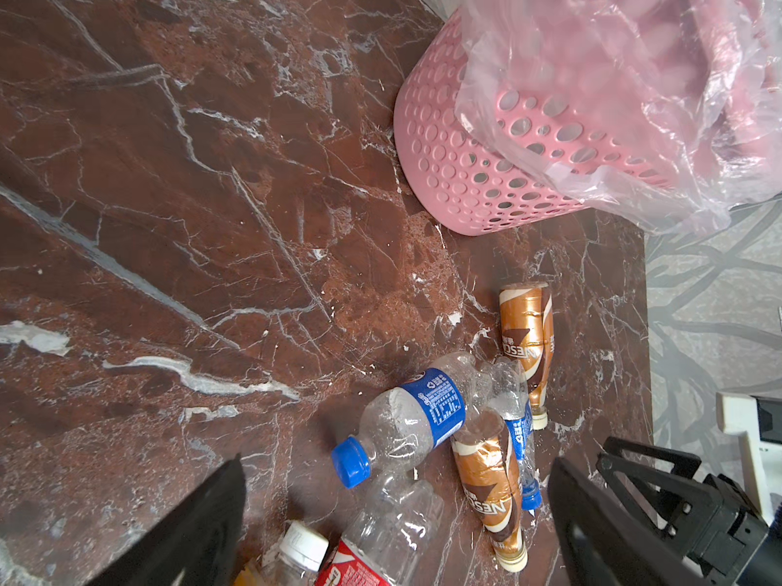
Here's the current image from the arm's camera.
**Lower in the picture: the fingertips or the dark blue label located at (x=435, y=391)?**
the fingertips

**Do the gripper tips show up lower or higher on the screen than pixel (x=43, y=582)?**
higher

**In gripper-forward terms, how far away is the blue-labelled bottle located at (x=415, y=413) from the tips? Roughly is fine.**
~13 cm

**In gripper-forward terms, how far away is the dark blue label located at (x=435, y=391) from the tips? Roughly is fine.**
~15 cm

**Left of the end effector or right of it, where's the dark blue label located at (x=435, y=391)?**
right

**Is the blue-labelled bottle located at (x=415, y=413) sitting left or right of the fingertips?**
right

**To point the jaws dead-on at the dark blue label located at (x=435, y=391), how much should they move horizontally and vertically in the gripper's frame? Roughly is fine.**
right: 4 cm, down: 11 cm

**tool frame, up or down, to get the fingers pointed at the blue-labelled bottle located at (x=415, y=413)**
down

